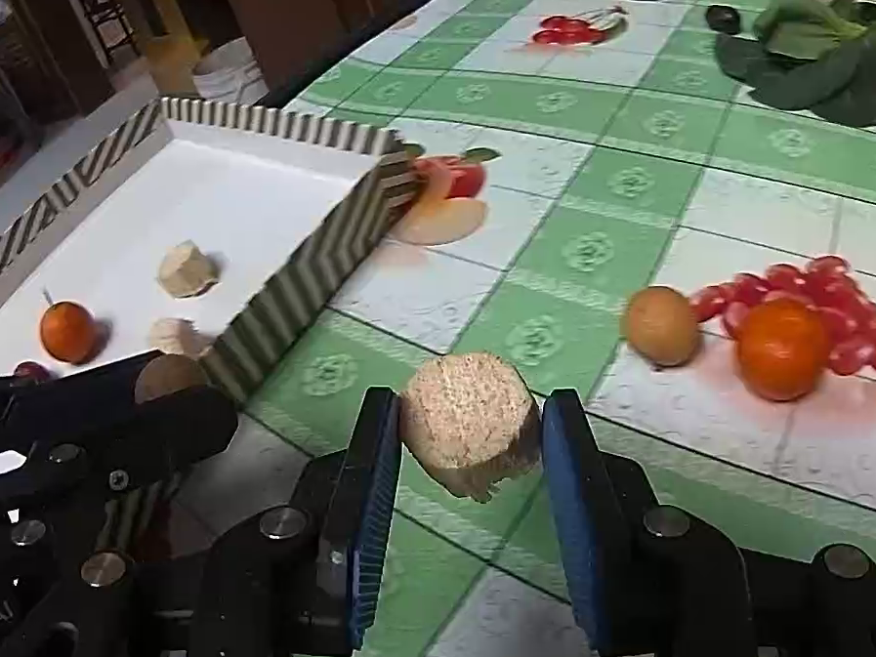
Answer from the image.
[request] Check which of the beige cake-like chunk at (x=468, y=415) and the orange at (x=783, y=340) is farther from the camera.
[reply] That's the orange.
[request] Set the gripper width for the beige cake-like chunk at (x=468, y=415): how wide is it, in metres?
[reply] The beige cake-like chunk at (x=468, y=415): about 0.026 m.
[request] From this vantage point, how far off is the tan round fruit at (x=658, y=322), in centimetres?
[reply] Approximately 18.8 cm.
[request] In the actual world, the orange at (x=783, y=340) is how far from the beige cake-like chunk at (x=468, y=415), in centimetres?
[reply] Somewhere around 11.2 cm.
